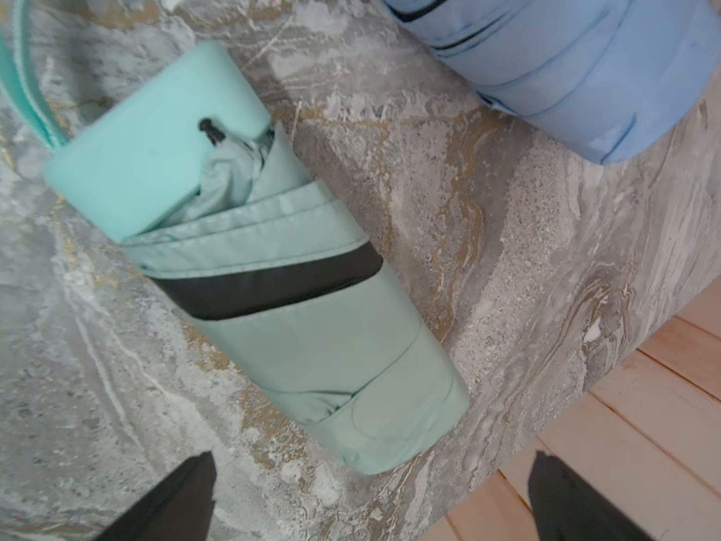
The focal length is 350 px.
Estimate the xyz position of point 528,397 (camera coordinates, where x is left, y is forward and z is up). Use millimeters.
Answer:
(-132, 263, -93)

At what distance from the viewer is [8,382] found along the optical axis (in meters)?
0.120

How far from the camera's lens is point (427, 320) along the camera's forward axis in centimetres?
18.5

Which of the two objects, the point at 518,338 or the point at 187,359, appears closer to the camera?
the point at 187,359

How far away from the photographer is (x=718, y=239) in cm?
28.3

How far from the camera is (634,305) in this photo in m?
0.271

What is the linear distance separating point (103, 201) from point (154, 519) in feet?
0.223

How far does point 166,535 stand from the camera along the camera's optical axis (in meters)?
0.073

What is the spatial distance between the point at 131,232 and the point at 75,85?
0.041 meters

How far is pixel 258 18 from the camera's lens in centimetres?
10.6

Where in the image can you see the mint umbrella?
[286,303]

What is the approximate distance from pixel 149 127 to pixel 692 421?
1.343 feet

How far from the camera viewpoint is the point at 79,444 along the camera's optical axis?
0.138 m

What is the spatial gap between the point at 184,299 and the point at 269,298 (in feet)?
0.074

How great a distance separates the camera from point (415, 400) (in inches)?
5.69

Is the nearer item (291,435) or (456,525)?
(291,435)

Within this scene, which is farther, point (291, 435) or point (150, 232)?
point (291, 435)

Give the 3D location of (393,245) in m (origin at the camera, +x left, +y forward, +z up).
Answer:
(-0.015, 0.157, 0.010)
